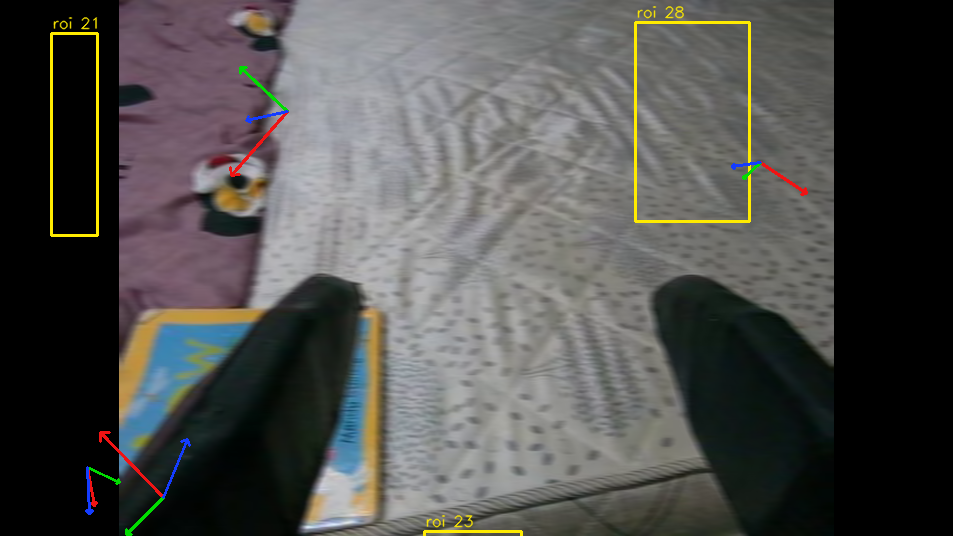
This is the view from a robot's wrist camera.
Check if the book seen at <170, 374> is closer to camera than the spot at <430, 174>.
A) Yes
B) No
A)
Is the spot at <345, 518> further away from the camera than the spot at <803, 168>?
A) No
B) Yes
A)
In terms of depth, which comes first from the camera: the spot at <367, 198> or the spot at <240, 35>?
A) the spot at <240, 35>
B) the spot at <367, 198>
B)
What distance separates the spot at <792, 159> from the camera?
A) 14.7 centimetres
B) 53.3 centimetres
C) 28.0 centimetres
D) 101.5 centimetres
B)
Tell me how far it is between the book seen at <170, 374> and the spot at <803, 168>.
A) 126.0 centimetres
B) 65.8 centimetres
B)
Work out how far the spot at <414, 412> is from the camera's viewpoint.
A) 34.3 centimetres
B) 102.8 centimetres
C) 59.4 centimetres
A)
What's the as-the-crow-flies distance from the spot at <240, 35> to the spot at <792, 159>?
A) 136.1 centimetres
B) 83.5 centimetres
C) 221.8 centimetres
B)
